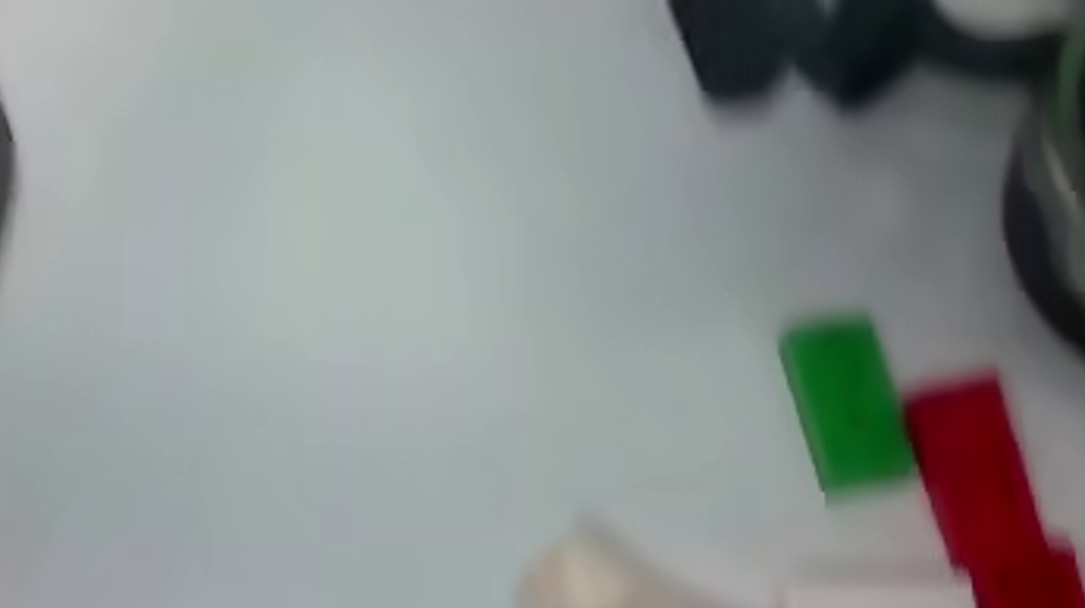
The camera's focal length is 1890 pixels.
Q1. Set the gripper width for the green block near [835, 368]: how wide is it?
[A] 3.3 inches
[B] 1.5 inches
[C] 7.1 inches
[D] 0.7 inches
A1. [D] 0.7 inches

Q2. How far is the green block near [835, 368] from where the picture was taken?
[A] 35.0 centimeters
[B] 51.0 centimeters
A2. [A] 35.0 centimeters

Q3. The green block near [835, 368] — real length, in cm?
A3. 3.1 centimeters

